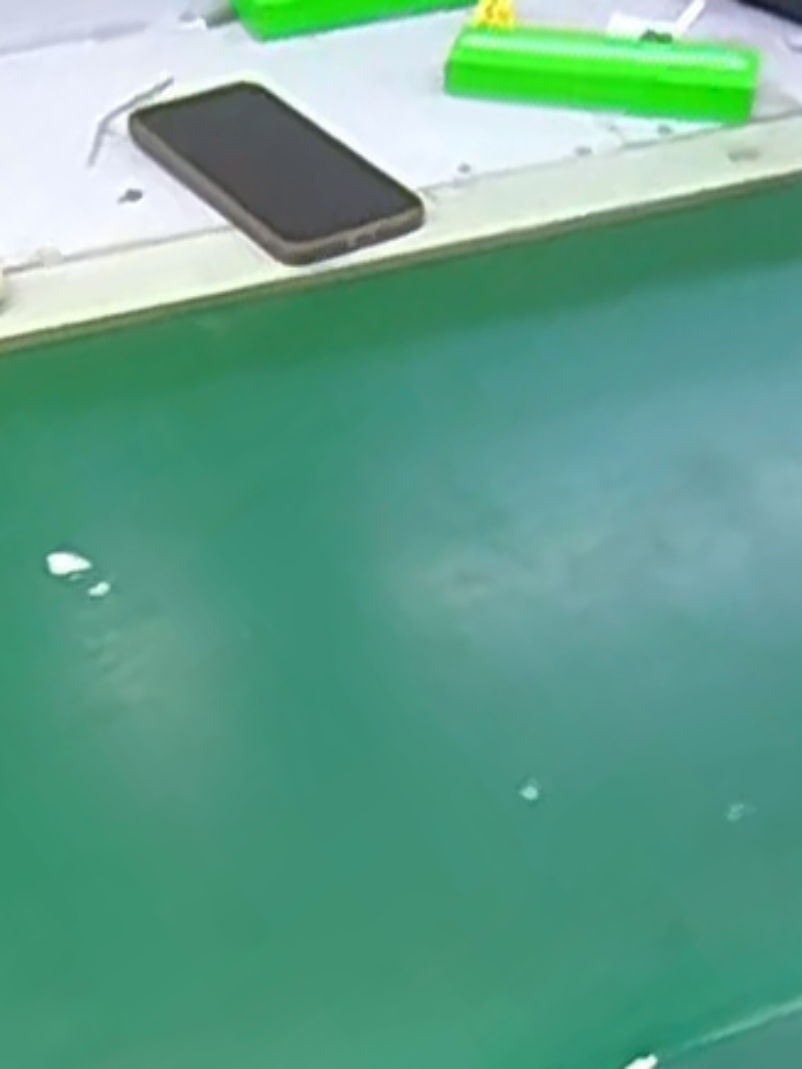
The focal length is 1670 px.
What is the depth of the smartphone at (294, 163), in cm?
78.1
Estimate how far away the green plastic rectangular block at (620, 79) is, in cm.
85.2
